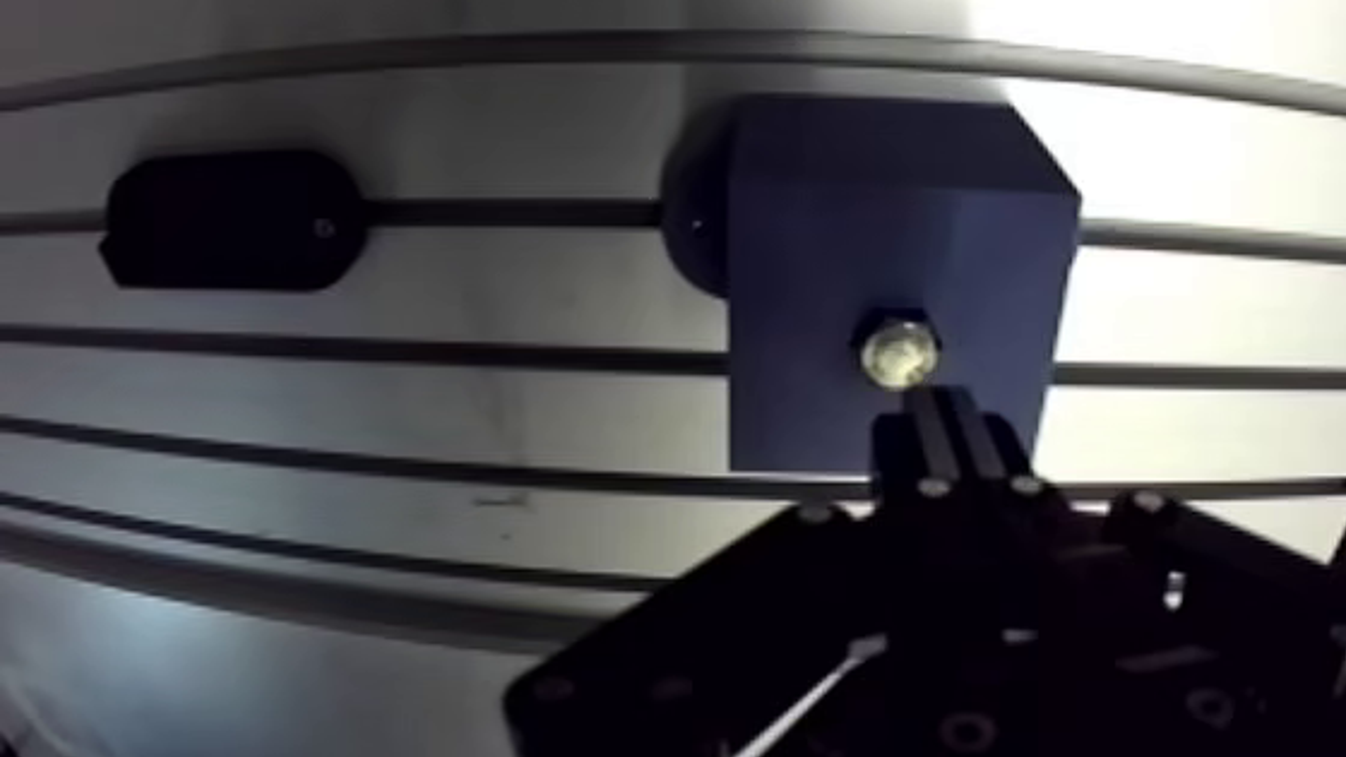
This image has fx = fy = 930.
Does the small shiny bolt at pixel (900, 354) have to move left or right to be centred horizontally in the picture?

Left.

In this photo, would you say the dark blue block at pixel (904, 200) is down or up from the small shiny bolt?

Up.

